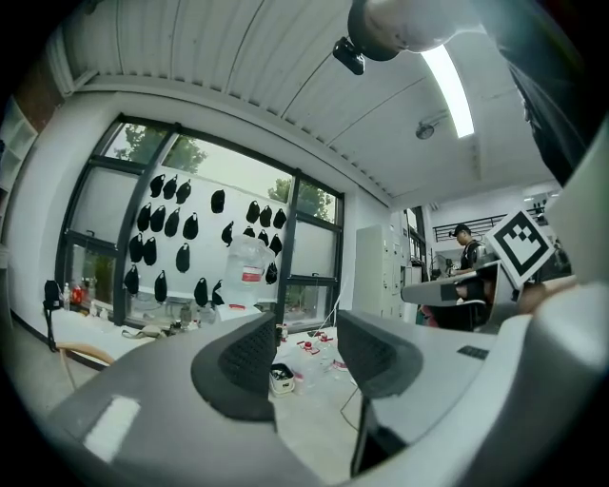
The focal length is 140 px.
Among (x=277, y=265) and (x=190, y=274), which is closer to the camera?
(x=190, y=274)

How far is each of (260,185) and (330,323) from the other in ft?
7.188

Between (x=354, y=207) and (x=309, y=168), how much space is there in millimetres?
910

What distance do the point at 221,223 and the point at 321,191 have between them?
154.9 centimetres

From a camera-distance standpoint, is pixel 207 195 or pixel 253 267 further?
pixel 207 195

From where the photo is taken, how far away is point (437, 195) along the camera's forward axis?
2041 mm

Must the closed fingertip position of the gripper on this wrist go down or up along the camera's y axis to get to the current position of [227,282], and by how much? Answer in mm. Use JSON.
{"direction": "down", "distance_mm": 207}

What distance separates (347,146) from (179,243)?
2346 mm

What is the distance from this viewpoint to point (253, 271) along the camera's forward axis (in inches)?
36.15

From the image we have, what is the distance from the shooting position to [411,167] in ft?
6.165

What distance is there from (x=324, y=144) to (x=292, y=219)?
3.826 ft

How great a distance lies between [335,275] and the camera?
82.84 inches

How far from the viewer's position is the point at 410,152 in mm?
1604

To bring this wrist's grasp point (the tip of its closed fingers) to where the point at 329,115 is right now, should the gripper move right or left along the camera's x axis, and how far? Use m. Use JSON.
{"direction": "right", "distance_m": 0.258}

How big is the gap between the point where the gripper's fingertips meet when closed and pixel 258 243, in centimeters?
91.4

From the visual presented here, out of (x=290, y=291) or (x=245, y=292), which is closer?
(x=245, y=292)

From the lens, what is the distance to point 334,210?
7.755ft

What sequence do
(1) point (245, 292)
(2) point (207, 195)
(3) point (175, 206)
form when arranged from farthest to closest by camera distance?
(2) point (207, 195)
(3) point (175, 206)
(1) point (245, 292)

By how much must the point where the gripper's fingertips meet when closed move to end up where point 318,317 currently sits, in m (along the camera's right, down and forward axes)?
(0.162, 1.056, 1.864)

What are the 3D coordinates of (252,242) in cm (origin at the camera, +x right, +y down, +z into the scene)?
(-36.8, -0.1, 94.2)

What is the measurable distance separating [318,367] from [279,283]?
0.950 m

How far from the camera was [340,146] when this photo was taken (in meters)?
1.787

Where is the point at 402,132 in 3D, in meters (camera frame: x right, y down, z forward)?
(1.195, -1.379, 1.345)

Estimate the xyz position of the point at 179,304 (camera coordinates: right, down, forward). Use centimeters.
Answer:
(-123.4, 60.9, 105.6)

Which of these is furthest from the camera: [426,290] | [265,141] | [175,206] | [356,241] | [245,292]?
[356,241]

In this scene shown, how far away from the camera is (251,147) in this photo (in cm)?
157.5

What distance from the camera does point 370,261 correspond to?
5.732ft
